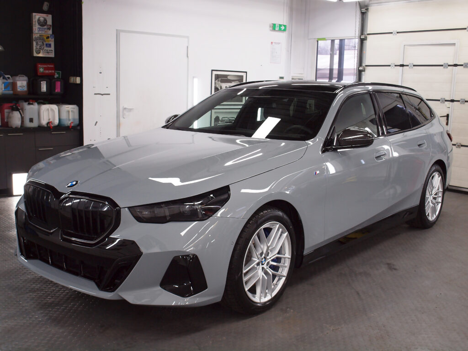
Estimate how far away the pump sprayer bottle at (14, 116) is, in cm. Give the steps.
Edge pixels: (16, 104), (13, 128)
True size ≈ 30.3 cm
Size in pixels = √((16 - 13)² + (128 - 104)²) = 24 px
Focal length ≈ 540 px
Distance = focal length · true size / size in pixels = 540 · 30.3 / 24 = 681.8 cm
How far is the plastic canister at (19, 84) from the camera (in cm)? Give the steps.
Edge pixels: (20, 74), (20, 95)
True size ≈ 25.4 cm
Size in pixels = 95 - 74 = 21 px
Distance = focal length · true size / size in pixels = 540 · 25.4 / 21 = 653.1 cm
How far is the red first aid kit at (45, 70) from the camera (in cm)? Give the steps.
Edge pixels: (36, 69), (54, 69)
True size ≈ 24.5 cm
Size in pixels = 54 - 36 = 18 px
Distance = focal length · true size / size in pixels = 540 · 24.5 / 18 = 735.0 cm
